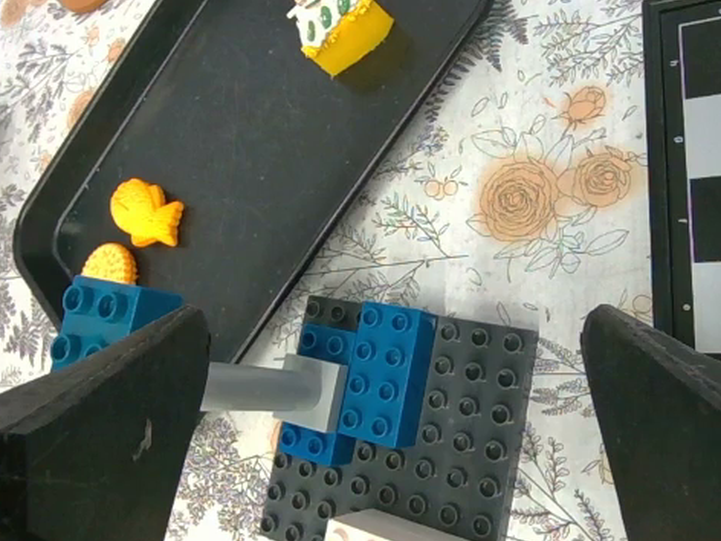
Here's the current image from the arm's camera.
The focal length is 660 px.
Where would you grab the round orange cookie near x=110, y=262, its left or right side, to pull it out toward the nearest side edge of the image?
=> left
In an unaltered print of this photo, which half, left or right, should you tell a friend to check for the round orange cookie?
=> left
